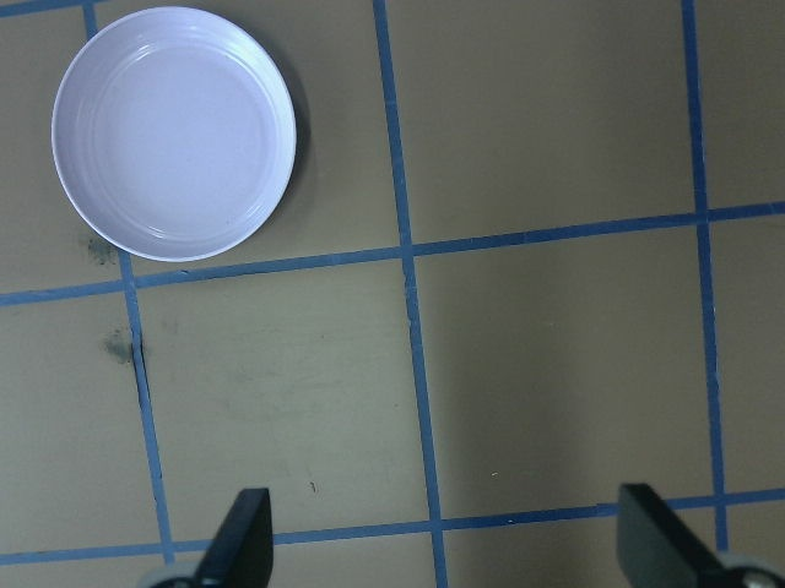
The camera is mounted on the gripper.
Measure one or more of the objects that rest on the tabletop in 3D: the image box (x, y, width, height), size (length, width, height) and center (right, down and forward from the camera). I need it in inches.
1. white plate: [52, 7, 244, 254]; [7.6, 7.4, 0.9]; [-6.9, -5.0, 18.2] in

